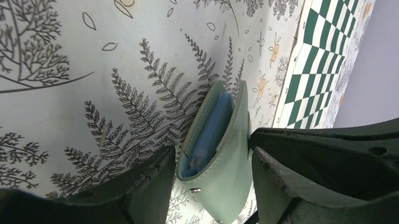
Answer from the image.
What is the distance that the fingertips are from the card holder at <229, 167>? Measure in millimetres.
19
